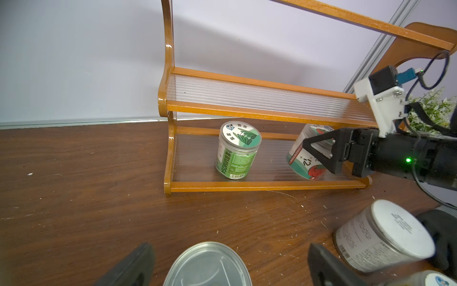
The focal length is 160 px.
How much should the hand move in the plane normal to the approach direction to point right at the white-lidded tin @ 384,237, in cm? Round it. right by 23 cm, down by 12 cm
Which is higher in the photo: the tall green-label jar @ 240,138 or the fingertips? the tall green-label jar @ 240,138
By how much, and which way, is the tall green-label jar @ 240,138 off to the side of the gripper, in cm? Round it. right by 2 cm
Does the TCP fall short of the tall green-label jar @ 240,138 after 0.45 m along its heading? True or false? false
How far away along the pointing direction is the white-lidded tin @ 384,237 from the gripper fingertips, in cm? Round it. about 9 cm
